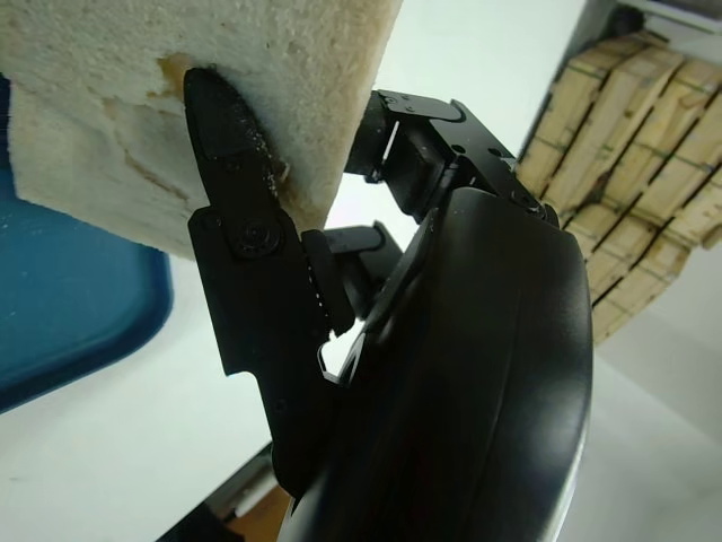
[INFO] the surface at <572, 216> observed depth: 272.7 centimetres
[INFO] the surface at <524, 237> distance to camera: 7.1 centimetres
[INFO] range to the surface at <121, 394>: 21.8 centimetres
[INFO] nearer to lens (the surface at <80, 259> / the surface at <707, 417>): The surface at <80, 259>
